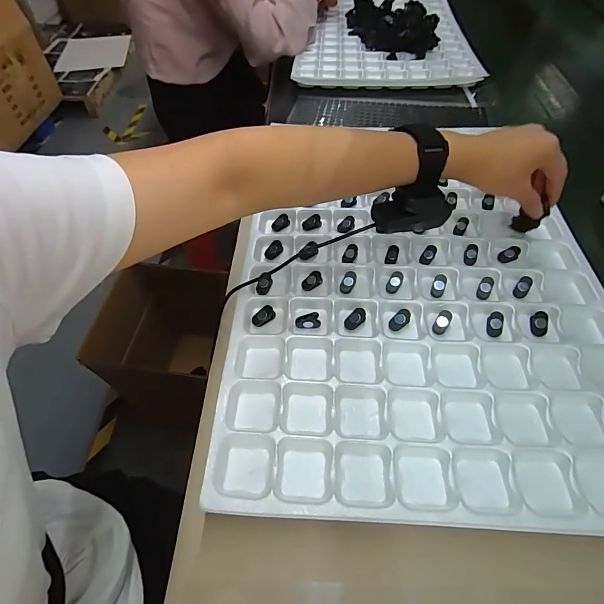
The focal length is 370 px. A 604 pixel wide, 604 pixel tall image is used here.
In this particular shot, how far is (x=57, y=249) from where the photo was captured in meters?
0.18

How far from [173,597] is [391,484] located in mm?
167

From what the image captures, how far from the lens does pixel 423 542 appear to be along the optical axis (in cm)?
26.8

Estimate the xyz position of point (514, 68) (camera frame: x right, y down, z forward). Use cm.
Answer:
(64.1, -70.7, 111.9)

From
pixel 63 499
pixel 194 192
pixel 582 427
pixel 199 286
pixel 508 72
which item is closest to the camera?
pixel 194 192

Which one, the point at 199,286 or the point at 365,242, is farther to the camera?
the point at 199,286

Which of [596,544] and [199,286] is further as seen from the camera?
[199,286]

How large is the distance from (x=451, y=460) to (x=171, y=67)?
0.94 meters

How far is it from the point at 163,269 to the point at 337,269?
62.6cm

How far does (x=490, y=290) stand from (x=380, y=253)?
0.12 meters

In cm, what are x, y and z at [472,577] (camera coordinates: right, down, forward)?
(11.8, 19.0, 25.5)

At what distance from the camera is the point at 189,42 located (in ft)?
2.60

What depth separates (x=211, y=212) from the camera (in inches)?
10.53

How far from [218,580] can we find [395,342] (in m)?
0.22

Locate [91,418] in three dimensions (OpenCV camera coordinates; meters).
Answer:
(-0.611, 0.339, 1.076)

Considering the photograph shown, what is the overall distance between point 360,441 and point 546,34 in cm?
133.1

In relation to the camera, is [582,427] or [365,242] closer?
[582,427]

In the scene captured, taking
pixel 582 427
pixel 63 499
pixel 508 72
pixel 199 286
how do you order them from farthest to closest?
pixel 508 72 → pixel 199 286 → pixel 63 499 → pixel 582 427

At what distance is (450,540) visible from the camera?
269 millimetres

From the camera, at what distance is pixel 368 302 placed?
35.4 centimetres

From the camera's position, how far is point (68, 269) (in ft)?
0.64

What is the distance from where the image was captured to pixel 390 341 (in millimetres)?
326

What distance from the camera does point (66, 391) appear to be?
1.07m
